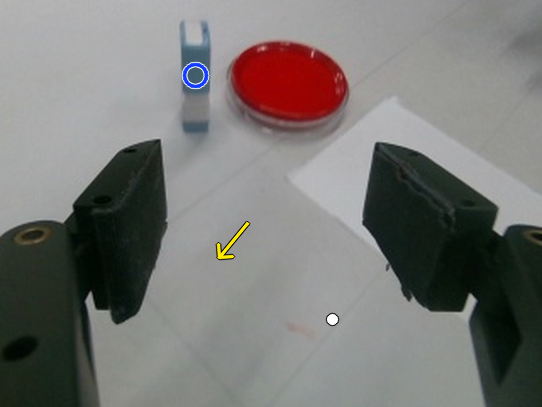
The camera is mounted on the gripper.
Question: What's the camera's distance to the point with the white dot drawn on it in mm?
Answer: 171

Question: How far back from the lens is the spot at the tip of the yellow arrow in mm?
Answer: 179

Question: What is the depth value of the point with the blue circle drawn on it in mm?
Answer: 187

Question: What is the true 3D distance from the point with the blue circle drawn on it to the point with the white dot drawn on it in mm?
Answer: 138

